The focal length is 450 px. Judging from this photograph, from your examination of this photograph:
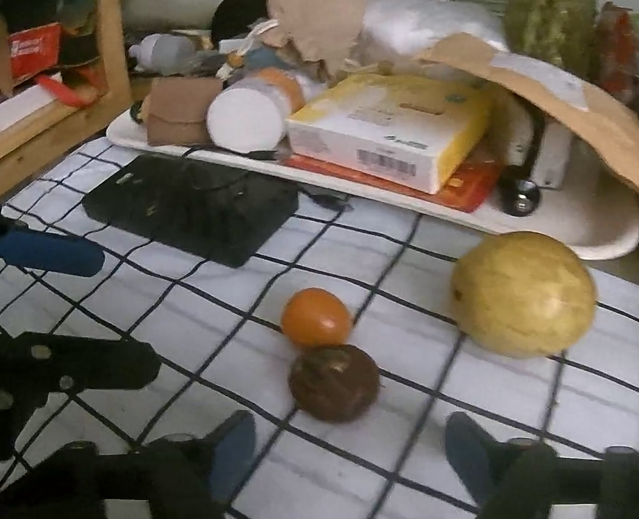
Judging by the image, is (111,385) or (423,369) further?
(423,369)

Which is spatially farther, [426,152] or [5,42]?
[5,42]

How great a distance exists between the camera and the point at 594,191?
0.835ft

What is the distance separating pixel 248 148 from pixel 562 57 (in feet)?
0.795

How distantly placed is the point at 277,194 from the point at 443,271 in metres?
0.108

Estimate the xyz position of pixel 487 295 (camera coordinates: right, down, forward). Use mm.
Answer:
(62, 13, 159)

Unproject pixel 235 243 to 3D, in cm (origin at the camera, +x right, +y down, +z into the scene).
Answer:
(-4.5, -0.9, 24.0)

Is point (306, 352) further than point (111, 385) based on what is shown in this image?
Yes

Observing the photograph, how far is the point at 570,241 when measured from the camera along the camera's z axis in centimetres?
22.5

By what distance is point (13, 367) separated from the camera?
0.104 m

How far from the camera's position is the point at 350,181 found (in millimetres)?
260

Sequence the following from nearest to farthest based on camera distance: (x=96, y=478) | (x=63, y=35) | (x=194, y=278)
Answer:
(x=96, y=478), (x=194, y=278), (x=63, y=35)

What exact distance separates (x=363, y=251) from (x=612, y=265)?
0.456 feet

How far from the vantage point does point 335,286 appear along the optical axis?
219 mm

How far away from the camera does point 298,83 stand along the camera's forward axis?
1.037 ft

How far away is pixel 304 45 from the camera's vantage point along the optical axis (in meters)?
0.294

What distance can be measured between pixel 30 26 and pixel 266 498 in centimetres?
96.3

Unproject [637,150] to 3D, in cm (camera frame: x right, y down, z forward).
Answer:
(17.5, -6.7, 20.4)

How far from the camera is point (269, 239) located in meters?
0.251

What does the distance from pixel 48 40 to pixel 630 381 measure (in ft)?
2.873

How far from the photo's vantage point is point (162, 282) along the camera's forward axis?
0.756 ft

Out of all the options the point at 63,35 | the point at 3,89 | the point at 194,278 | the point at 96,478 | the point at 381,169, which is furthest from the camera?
the point at 63,35

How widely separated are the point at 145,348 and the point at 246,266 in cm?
9.1
